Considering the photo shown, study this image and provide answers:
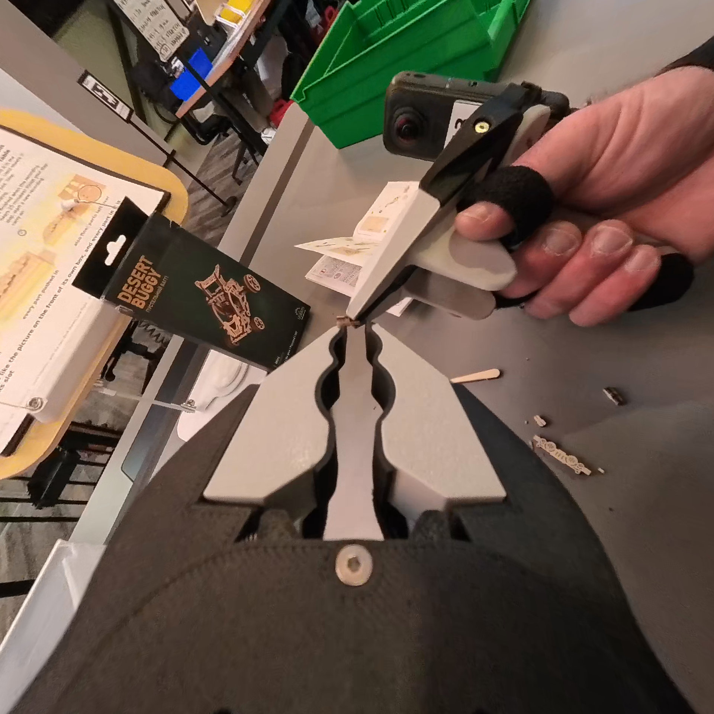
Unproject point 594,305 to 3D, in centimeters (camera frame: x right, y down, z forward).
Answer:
(11.8, -2.6, 14.9)

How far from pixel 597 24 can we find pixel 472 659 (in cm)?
51.1

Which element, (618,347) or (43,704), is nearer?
(43,704)

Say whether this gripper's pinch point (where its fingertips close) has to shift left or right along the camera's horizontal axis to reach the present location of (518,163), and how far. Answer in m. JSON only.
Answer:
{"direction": "right", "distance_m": 0.073}

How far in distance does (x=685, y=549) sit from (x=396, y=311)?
0.220 metres

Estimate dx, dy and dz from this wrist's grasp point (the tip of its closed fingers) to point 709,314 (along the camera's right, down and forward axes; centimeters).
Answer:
(20.0, -0.9, 1.8)

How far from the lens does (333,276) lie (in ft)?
1.130

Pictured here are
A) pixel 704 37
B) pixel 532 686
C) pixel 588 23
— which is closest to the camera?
pixel 532 686

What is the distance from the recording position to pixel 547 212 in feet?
0.432

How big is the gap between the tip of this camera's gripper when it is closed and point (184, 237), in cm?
23.9

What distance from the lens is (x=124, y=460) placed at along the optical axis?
51.9 centimetres

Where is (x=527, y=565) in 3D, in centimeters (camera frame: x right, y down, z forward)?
(3.0, 3.6, 5.2)

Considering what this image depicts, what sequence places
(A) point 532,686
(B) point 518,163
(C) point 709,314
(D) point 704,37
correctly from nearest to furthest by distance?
(A) point 532,686, (B) point 518,163, (C) point 709,314, (D) point 704,37

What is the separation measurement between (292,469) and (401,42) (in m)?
0.464

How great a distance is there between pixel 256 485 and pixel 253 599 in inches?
0.90

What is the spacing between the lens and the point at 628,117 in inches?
4.85

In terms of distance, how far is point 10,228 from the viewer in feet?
0.954

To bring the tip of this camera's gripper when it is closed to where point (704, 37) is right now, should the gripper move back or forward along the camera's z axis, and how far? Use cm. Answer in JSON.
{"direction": "forward", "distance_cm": 8.3}

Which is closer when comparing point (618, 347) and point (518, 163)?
point (518, 163)

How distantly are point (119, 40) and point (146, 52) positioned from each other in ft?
13.018

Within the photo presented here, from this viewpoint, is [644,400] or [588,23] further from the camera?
[588,23]

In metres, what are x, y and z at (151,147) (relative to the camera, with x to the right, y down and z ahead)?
(-3.126, -3.188, 4.558)

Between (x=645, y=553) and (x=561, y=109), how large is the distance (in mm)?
240

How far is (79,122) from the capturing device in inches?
151.13

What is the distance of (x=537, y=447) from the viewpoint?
0.191 metres

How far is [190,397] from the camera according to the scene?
466mm

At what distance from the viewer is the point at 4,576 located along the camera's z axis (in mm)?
2387
